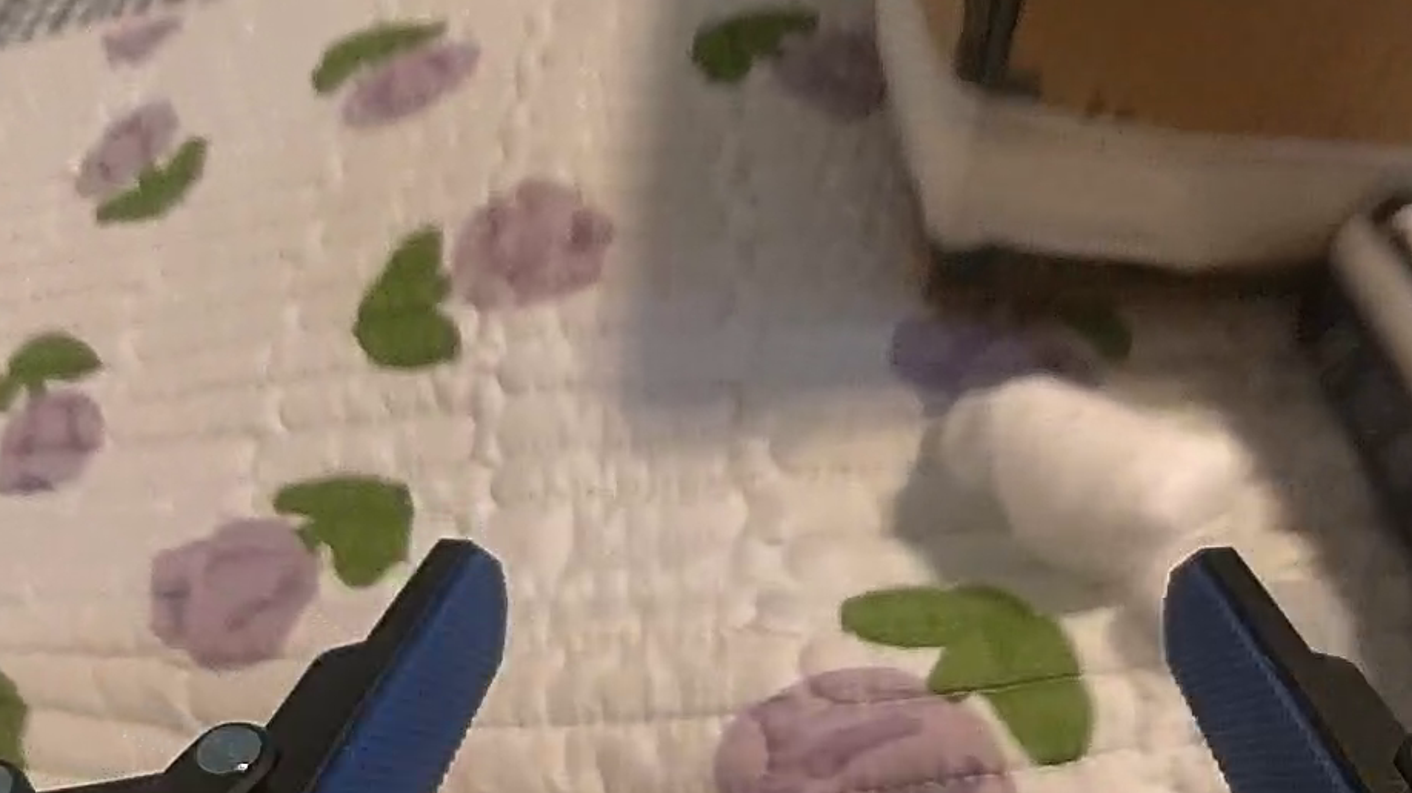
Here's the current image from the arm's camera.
In the wrist camera image, which vertical direction is the cardboard box at pixel (1343, 85) from the white cotton wad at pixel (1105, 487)? Reply with down or up.
up
Seen in the photo, is the white cotton wad positioned left or right of the cardboard box at pixel (1343, 85)?
left
The gripper's maximum opening is 20mm. Is the white cotton wad narrow enough to go between the fingers? Yes or no?
no
